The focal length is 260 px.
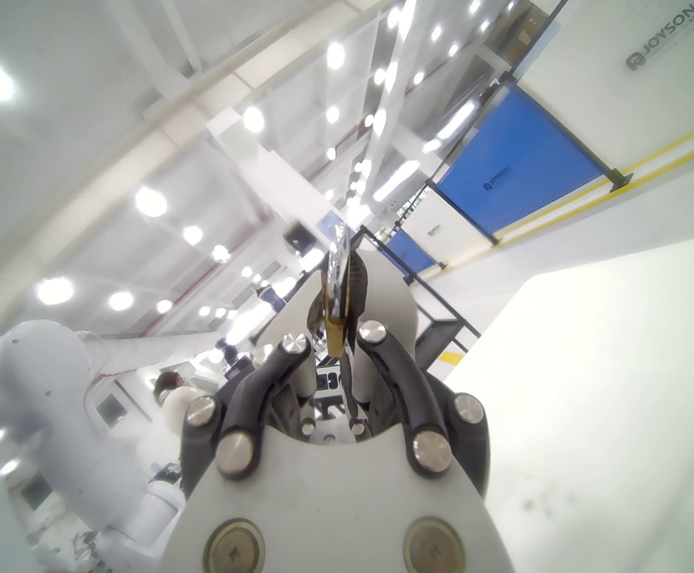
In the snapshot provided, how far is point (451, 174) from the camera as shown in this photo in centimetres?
294.5

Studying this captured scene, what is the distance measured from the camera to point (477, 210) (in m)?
3.080

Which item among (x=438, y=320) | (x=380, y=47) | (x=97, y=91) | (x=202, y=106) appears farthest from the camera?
(x=380, y=47)

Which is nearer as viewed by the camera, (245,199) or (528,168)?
(528,168)

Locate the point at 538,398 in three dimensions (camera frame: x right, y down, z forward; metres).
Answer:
(0.272, 0.172, 0.354)

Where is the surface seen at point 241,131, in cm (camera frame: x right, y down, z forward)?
(-98.2, -136.8, 240.4)

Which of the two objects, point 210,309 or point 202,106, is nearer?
point 202,106

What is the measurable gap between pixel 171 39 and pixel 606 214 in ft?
11.125

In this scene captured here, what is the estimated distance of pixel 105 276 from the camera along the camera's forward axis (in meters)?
2.724

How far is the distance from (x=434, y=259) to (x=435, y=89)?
2879mm

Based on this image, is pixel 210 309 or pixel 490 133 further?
pixel 210 309

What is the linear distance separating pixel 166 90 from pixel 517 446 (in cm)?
299.6

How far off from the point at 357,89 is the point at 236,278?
3605mm

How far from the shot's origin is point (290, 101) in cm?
296.3

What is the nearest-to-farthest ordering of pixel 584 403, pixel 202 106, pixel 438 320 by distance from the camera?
pixel 584 403 → pixel 438 320 → pixel 202 106

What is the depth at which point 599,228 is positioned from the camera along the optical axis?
161.5 centimetres

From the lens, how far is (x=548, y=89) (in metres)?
1.679

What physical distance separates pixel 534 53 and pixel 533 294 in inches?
78.11

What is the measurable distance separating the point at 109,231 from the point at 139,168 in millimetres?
821

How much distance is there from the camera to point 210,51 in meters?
2.133

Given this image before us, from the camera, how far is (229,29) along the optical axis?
2074mm

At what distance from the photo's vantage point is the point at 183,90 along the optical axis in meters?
2.149

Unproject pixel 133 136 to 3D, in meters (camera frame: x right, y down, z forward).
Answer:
(-1.732, -1.144, 2.018)
